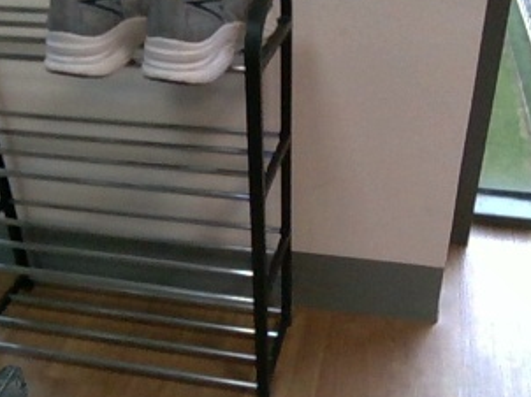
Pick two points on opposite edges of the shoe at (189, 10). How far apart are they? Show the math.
Actual size ≈ 9.6 cm
Endpoints: (150, 7), (245, 15)
Size in pixels = sqrt((245 - 150)^2 + (15 - 7)^2) = 95 px
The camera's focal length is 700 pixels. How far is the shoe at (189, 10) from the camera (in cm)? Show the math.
Depth = focal length * actual size / size in pixels = 700 * 9.6 / 95 = 70.7 cm
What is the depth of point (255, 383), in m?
1.004
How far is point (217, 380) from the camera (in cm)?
101.6
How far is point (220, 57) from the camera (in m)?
0.729
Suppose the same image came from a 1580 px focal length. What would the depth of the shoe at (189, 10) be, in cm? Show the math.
Depth = focal length * actual size / size in pixels = 1580 * 9.6 / 95 = 159.7 cm
